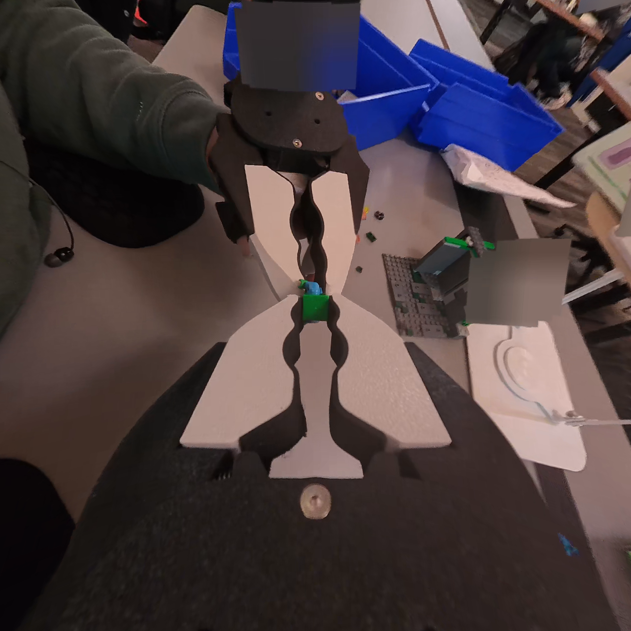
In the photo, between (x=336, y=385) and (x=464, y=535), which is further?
(x=336, y=385)

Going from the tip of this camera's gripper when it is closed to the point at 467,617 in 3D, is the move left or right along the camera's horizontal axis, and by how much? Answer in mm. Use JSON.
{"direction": "right", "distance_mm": 21}

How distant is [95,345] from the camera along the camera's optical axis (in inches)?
9.05

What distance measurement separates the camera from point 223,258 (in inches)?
11.98

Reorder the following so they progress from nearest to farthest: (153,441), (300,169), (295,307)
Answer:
(153,441) → (295,307) → (300,169)

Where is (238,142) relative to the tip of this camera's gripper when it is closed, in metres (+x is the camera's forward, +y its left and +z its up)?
(0.005, 0.044, 0.089)

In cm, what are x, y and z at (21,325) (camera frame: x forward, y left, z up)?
(22.0, 24.4, -0.8)

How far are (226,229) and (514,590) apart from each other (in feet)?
0.605

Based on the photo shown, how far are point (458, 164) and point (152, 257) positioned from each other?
0.557 m

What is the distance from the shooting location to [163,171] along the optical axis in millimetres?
269

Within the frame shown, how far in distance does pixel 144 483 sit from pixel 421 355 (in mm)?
82

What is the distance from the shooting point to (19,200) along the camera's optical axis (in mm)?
206

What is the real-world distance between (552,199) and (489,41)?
535.7 cm

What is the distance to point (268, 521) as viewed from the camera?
0.154 feet

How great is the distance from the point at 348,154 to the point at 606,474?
0.496 metres

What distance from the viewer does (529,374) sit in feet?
1.170

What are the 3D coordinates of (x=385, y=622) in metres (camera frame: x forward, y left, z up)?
(0.037, -0.010, -0.043)

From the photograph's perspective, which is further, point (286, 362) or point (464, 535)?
point (286, 362)

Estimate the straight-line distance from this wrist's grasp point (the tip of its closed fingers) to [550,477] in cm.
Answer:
38.0

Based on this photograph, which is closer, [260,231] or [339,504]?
[339,504]

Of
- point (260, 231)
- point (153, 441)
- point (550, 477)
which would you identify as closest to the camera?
point (153, 441)

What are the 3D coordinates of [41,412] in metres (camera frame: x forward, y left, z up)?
(0.201, 0.208, -0.074)

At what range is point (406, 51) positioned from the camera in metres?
0.650

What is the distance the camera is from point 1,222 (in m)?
0.193

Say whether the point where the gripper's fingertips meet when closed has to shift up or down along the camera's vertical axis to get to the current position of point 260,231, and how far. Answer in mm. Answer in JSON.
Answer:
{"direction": "up", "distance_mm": 37}

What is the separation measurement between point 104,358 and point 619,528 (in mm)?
587

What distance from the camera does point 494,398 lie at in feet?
1.088
